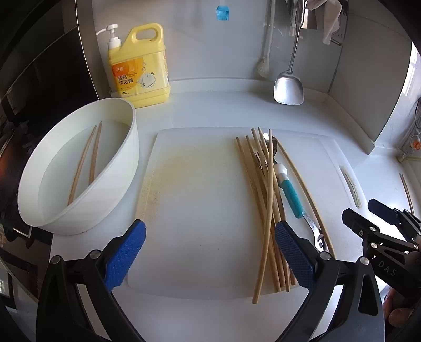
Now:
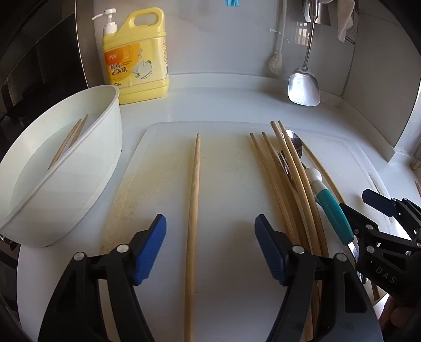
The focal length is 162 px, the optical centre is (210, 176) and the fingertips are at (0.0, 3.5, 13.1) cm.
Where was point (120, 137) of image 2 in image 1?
[137, 150]
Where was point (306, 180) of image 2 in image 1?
[272, 173]
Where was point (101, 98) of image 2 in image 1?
[115, 109]
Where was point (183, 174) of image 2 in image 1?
[189, 171]
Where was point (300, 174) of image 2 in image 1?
[269, 169]
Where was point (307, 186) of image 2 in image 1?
[273, 178]
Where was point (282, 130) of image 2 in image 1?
[260, 134]
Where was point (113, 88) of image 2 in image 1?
[127, 104]
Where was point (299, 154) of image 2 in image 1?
[273, 152]
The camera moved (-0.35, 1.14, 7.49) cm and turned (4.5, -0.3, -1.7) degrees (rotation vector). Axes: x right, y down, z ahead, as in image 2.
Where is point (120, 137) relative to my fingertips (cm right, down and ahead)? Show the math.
Match in image 1: (137, 150)
Lens distortion: too large to triangulate
Depth ≈ 18.2 cm
Right of the camera ≈ -11.7 cm
Down from the camera ≈ -5.0 cm
Offset = (right, down, depth) − fingertips = (-11.7, -5.0, 18.2) − (0.0, 3.5, 13.1) = (-11.7, -8.5, 5.1) cm
Would closing now pinch that exact spot? no
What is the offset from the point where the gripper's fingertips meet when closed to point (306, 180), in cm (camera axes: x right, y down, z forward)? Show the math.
Match in image 1: (272, 173)
Lens distortion: too large to triangulate
Depth ≈ 13.0 cm
Right of the camera ≈ 8.8 cm
Down from the camera ≈ 0.4 cm
Offset = (right, down, depth) − fingertips = (8.8, 0.4, 13.0) − (0.0, 3.5, 13.1) = (8.8, -3.1, -0.1) cm
Would closing now pinch that exact spot? no
